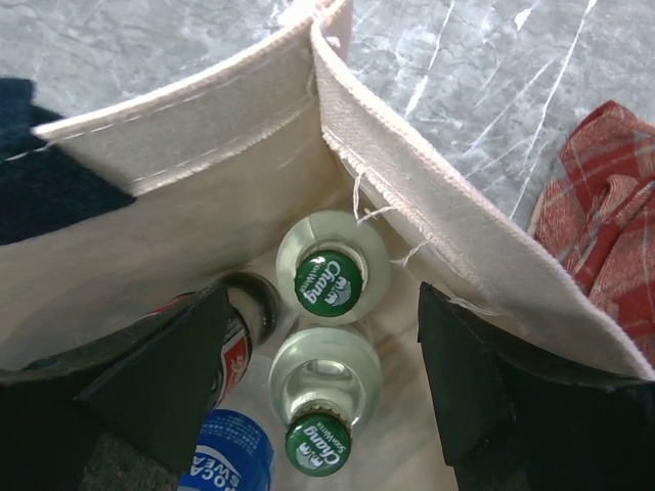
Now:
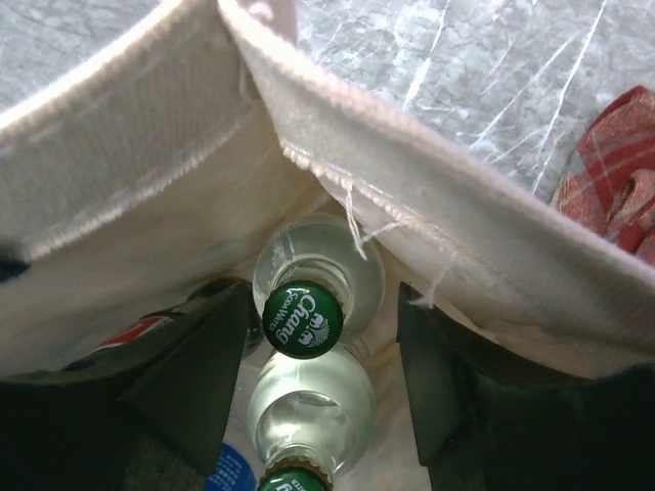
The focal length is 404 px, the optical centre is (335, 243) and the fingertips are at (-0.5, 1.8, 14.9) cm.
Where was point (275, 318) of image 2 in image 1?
[306, 281]
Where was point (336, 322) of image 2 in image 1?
[356, 285]
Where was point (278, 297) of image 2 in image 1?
[308, 263]
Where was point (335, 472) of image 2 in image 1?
[352, 424]
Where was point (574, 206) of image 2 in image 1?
[557, 207]
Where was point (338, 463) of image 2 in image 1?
[355, 417]
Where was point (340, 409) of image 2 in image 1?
[354, 375]
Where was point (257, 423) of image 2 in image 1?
[279, 388]
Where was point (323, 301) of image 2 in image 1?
[347, 266]
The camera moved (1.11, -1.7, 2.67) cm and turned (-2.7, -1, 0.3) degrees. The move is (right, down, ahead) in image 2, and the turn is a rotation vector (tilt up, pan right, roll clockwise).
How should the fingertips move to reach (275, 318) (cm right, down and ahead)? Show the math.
Same point in image 1: (306, 281)
Lens distortion: small
Corrected for the turn = (306, 281) rotated by (2.7, 1, -0.3) degrees = (313, 262)
Shift in y = 262 - 318 = -56 px
Pixels from centre = 262 - 243 = 19 px
Depth = (focal length * move down - pixels from centre * move ahead) / shift = (404 * (-1.7) - 19 * 2.67) / (-56) = (-686.8 - 50.73) / (-56) = -737.53 / (-56) = 13.2 cm
Right of the camera = (x - centre x) * depth / focal length = (275 - 335) * 13.2 / 404 = -2.0 cm
Down from the camera = (y - centre y) * depth / focal length = (318 - 243) * 13.2 / 404 = 2.5 cm
Offset = (right, down, depth) - fingertips = (-2.0, 2.5, 13.2) - (-0.5, 1.8, 14.9) = (-1.5, 0.7, -1.7) cm
Between the fingers? yes
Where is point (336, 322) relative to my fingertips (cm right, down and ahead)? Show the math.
Same point in image 1: (356, 285)
Lens distortion: small
Corrected for the turn = (356, 285) rotated by (2.7, 1, -0.3) degrees = (363, 266)
Shift in y = 266 - 322 = -56 px
Pixels from centre = 266 - 243 = 23 px
Depth = (focal length * move down - pixels from centre * move ahead) / shift = (404 * (-1.7) - 23 * 2.67) / (-56) = (-686.8 - 61.41) / (-56) = -748.21 / (-56) = 13.4 cm
Right of the camera = (x - centre x) * depth / focal length = (336 - 335) * 13.4 / 404 = 0.0 cm
Down from the camera = (y - centre y) * depth / focal length = (322 - 243) * 13.4 / 404 = 2.6 cm
Offset = (right, down, depth) - fingertips = (0.0, 2.6, 13.4) - (-0.5, 1.8, 14.9) = (0.5, 0.8, -1.5) cm
Between the fingers? yes
